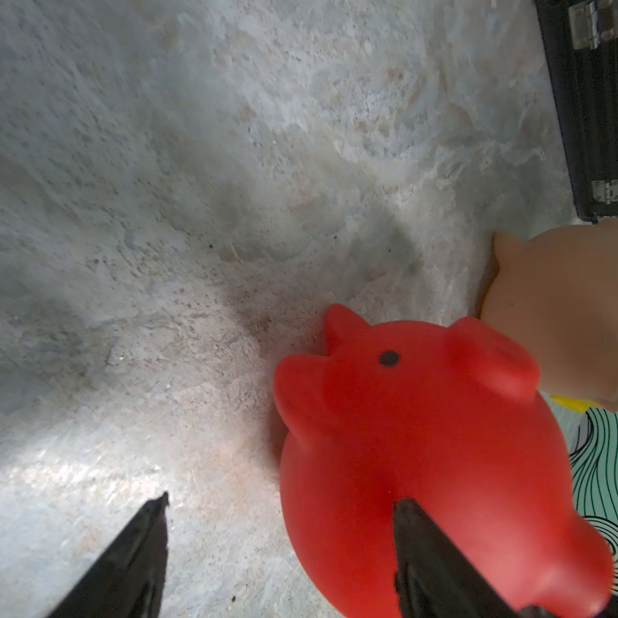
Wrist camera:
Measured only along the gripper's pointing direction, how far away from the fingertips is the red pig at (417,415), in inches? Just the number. 1.0
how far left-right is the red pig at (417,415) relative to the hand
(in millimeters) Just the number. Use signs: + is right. 46
